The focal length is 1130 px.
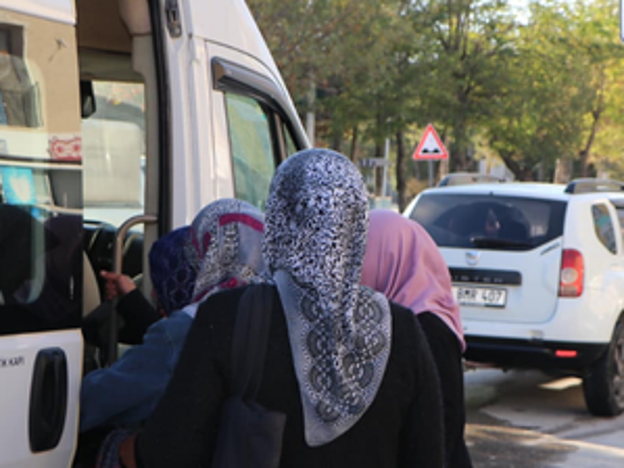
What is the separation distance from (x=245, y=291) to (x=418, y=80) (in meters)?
24.3

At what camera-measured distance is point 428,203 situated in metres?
8.80

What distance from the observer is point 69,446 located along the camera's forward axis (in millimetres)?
2914

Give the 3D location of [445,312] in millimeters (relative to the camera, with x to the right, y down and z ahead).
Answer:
(335, 197, 2816)

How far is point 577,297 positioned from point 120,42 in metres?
4.53

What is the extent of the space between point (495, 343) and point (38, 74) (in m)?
5.93

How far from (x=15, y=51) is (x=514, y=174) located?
38.6 m

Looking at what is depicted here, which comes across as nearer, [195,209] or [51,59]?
[51,59]

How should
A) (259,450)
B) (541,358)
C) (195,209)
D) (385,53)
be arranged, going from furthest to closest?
1. (385,53)
2. (541,358)
3. (195,209)
4. (259,450)

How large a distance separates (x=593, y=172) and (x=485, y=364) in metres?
47.5

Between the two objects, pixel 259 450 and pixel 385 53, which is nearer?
pixel 259 450

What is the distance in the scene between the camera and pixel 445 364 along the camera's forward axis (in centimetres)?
259

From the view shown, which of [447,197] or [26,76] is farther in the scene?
[447,197]

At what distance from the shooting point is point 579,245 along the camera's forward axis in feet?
27.2

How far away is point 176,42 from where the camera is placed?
12.6 feet

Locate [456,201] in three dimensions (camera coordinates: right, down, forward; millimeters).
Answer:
(1118, -251, 8706)

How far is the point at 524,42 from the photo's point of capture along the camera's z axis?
27.8 meters

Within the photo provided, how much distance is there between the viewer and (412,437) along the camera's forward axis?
7.83 ft

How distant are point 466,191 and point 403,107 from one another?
17612 millimetres

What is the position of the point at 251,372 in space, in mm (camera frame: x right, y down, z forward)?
(-118, 275, 2273)

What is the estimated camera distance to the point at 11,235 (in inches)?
110

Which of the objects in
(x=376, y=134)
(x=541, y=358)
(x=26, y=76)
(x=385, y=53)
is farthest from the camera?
(x=376, y=134)

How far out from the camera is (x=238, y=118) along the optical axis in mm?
4297
